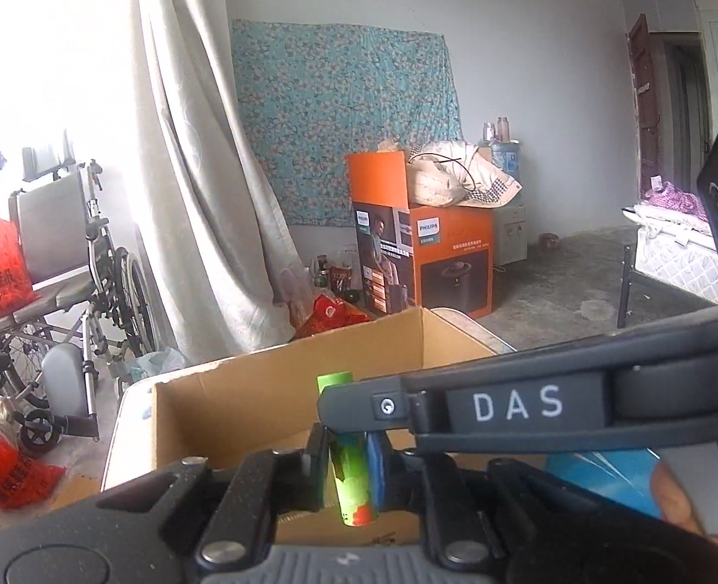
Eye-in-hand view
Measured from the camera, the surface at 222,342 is 1.5 meters away.
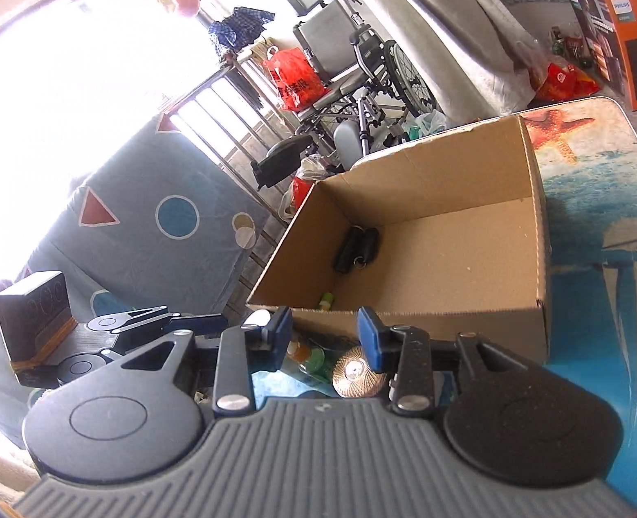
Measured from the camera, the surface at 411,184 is 0.4 meters away.
